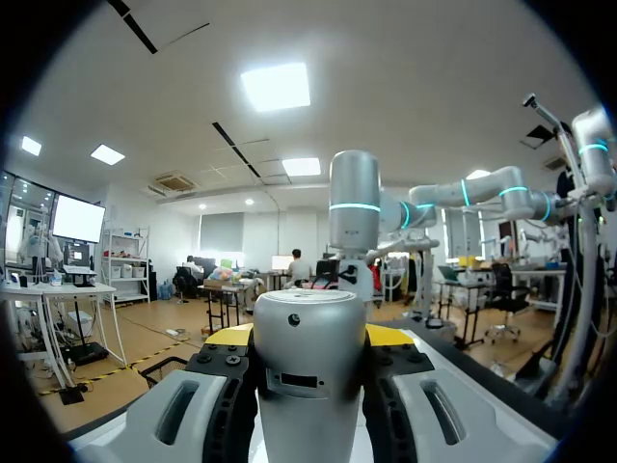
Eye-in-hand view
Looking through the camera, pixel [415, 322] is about 70 cm away.
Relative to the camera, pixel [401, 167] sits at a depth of 330 cm.
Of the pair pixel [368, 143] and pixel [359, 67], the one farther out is pixel [368, 143].
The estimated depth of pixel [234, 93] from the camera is 155 cm.
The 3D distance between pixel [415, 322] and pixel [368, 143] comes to 263 cm.
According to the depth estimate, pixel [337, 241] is 36 cm from the camera.
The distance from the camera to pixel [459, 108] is 155 cm.
